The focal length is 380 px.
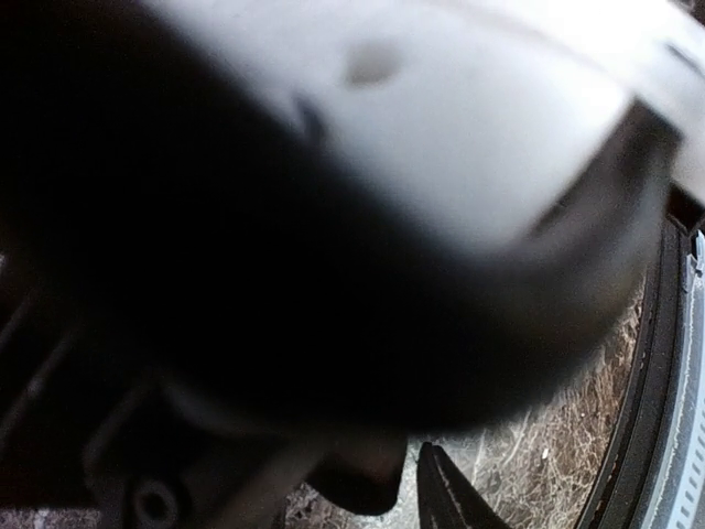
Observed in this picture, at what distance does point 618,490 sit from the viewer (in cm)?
14.4

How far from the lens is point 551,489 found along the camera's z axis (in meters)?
0.14

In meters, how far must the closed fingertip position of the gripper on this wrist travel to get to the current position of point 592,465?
0.15

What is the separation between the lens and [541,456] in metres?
0.14

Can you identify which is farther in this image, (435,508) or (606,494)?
(606,494)

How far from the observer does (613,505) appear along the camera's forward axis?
139mm

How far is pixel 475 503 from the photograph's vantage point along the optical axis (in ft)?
0.20

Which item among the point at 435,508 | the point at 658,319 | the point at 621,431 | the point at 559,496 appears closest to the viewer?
the point at 435,508

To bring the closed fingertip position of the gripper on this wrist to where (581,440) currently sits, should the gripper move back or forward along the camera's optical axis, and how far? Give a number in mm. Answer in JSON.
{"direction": "forward", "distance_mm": 61}

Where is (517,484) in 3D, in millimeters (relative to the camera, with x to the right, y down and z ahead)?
(78, 97, 137)

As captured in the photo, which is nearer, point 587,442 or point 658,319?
point 587,442

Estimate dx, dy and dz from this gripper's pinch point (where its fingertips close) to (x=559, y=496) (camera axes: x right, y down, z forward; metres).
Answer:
(0.101, 0.057, 0.045)

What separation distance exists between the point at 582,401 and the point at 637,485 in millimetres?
74

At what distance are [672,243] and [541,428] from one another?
24.9 centimetres

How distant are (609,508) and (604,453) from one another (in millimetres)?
33

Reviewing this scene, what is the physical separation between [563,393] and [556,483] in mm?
46

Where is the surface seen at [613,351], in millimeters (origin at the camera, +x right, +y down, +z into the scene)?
(161, 51, 182)

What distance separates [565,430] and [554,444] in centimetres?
1.1

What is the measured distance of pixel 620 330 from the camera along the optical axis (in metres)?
0.19

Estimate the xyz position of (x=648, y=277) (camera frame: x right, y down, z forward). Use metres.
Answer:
(0.230, 0.008, 0.221)

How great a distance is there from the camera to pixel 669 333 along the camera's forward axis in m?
0.20

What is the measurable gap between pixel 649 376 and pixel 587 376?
67 mm

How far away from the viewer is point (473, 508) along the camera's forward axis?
2.36 inches

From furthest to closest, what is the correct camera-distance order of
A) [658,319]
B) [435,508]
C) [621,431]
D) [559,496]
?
[658,319], [621,431], [559,496], [435,508]

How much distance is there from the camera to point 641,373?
18.1 cm
